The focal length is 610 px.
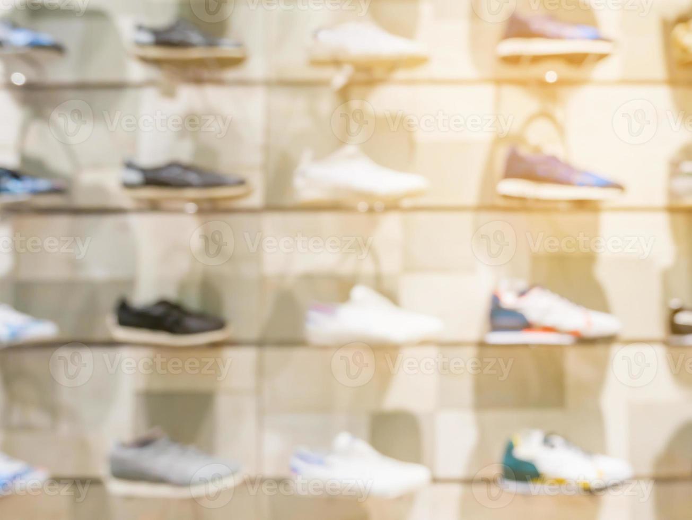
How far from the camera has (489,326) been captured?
2338 millimetres

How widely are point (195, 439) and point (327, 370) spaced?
62 cm

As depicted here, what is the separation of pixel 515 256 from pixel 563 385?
1.90 ft

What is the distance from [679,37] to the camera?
2.51 meters

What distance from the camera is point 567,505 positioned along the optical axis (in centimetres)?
253

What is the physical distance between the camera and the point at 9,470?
7.74ft

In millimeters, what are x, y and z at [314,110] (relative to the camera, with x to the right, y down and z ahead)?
(-137, -641, 2605)

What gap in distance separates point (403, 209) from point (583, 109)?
884mm

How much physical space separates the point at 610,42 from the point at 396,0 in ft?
2.94

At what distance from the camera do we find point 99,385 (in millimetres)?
2582

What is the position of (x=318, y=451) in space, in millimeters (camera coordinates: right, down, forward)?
(-109, 760, 2404)

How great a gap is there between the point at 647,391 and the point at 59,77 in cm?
285

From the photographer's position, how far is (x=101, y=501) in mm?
2564

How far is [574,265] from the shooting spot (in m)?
2.57

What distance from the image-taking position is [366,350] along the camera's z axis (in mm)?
2559

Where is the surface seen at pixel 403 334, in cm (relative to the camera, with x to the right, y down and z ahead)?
(21, 28, 226)

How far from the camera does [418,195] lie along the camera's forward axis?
242cm

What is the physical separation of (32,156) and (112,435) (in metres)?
1.25
